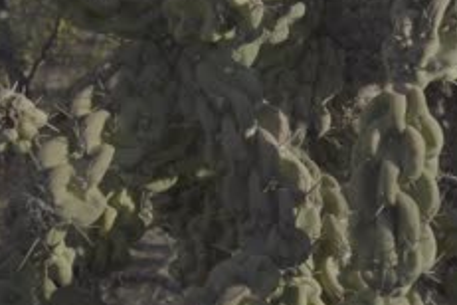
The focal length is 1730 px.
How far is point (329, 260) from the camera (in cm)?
131.6
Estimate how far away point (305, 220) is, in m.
1.258
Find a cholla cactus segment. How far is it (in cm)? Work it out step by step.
Location: (396, 191)
Edge pixels: (388, 292), (400, 94)
Size in the image = √((400 - 388)² + (292 - 94)²) = 198 px
Real size ≈ 13.5 cm
Depth = focal length × real size / size in the image = 1730 × 13.5 / 198 = 118.0 cm
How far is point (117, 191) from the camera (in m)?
1.417
